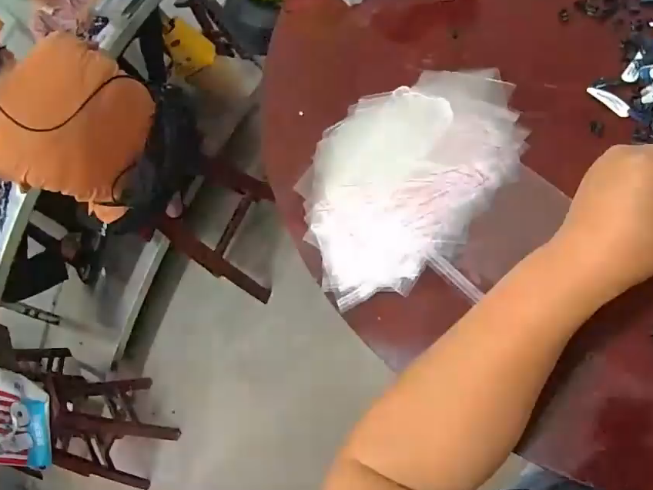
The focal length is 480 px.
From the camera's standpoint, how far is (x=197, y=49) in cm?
224.9

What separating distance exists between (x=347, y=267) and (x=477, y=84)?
215mm

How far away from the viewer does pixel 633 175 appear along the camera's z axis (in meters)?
0.21

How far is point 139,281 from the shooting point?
6.048 ft

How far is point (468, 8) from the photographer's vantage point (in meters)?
0.50

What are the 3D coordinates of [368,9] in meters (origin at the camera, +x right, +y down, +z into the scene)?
(0.034, -0.337, 0.633)

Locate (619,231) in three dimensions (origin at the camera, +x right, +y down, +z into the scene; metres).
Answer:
(0.154, -0.009, 0.217)

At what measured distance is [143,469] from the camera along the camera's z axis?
5.534 ft

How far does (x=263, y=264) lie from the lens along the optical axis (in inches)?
65.10

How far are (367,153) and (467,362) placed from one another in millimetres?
248

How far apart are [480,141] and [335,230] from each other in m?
0.15

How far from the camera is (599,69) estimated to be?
0.37 meters

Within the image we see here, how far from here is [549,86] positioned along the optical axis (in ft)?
1.28

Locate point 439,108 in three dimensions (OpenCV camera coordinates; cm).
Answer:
(10.2, -13.1, 43.3)

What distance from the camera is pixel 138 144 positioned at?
1.10 meters
